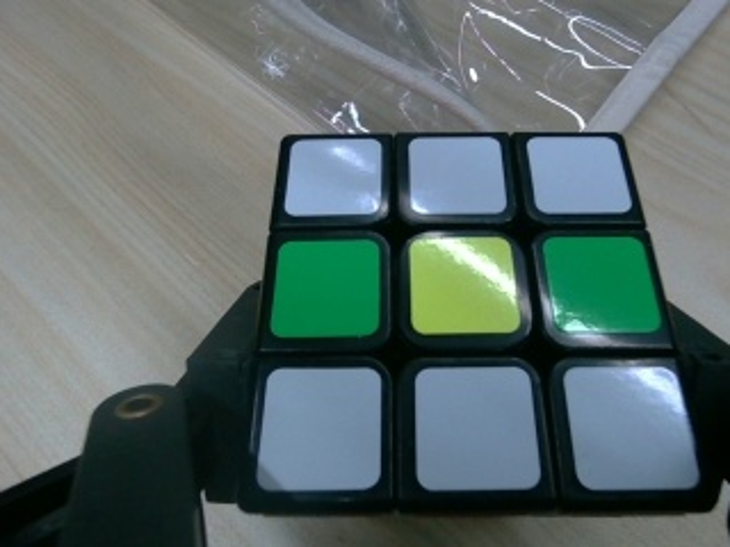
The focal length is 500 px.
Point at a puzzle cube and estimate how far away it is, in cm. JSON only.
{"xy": [466, 331], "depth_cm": 7.2}
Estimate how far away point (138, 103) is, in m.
0.173
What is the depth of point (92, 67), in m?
0.179
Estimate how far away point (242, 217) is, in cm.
15.4
